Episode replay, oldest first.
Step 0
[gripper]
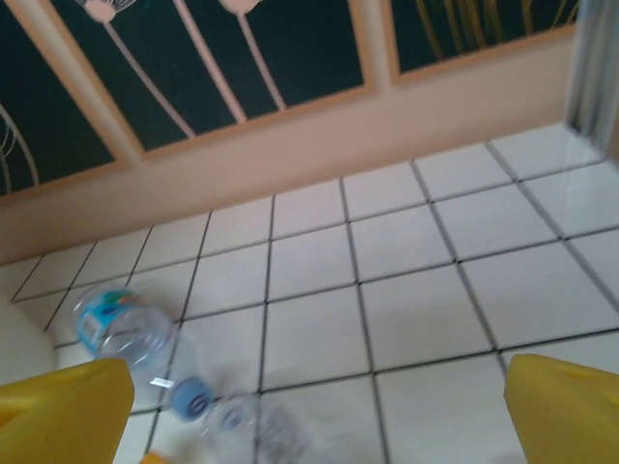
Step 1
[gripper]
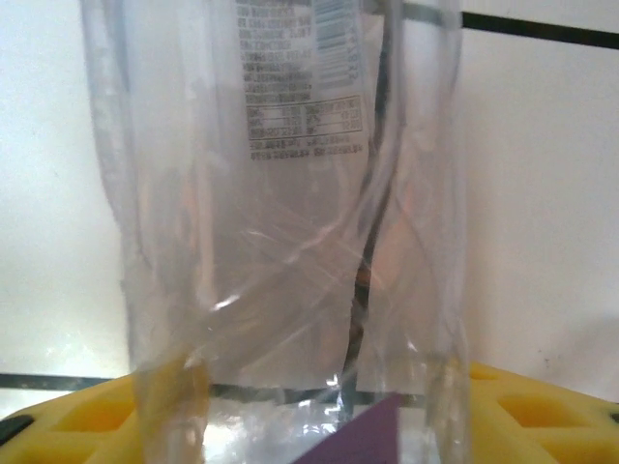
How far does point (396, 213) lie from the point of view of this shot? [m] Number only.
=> 0.10
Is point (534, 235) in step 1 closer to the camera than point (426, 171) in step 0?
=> Yes
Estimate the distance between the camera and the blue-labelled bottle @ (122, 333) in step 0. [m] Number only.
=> 0.34
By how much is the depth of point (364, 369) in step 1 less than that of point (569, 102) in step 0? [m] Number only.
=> 0.39
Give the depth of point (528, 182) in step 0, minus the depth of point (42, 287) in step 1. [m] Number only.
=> 0.34
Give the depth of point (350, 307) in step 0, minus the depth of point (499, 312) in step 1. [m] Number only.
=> 0.27
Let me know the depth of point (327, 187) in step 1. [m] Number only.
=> 0.10
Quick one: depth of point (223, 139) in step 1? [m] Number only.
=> 0.09
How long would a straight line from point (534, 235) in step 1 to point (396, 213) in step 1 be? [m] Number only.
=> 0.04
